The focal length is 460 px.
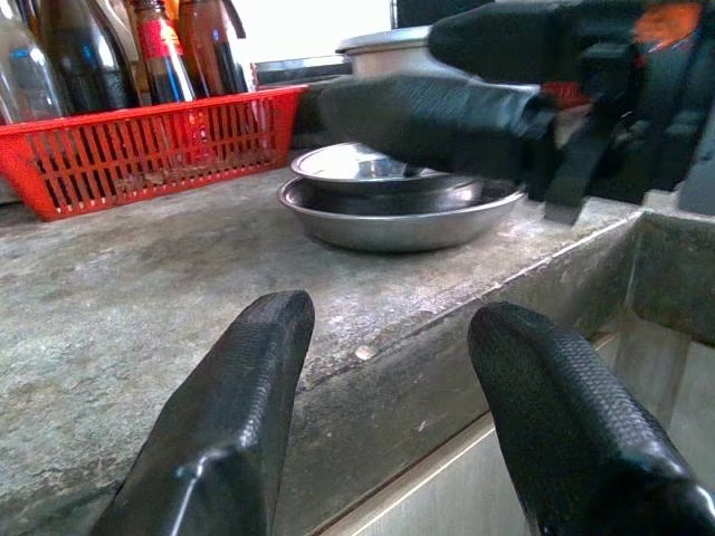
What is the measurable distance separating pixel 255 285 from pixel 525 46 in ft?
0.557

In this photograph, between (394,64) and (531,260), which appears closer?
(531,260)

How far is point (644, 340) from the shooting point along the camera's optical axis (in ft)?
1.034

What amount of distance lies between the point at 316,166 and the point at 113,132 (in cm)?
20.2

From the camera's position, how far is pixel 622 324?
1.045ft

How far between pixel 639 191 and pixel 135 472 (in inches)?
6.15

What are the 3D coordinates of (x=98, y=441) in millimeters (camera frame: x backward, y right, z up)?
(-145, -84, -56)

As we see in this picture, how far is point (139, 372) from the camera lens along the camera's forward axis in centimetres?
17.7

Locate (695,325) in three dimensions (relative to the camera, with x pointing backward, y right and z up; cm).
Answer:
(-28.5, 21.3, -3.8)

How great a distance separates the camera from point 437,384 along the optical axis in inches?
8.35

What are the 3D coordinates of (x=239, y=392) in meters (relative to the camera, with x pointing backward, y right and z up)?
(-0.063, -0.017, -0.018)

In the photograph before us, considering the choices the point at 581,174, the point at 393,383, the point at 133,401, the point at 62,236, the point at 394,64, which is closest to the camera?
the point at 581,174

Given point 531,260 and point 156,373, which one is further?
point 531,260

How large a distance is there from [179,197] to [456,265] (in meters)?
0.307

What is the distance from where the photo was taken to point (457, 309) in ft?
0.673

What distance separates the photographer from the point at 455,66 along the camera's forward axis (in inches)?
8.39

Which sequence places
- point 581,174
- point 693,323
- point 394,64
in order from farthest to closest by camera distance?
1. point 394,64
2. point 693,323
3. point 581,174

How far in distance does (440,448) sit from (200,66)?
1.394 feet

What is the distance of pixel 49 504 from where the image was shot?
12.9 centimetres

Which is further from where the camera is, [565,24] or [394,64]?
[394,64]

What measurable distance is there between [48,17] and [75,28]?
0.067 feet

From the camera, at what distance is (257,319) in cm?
8.4

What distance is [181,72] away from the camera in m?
0.444
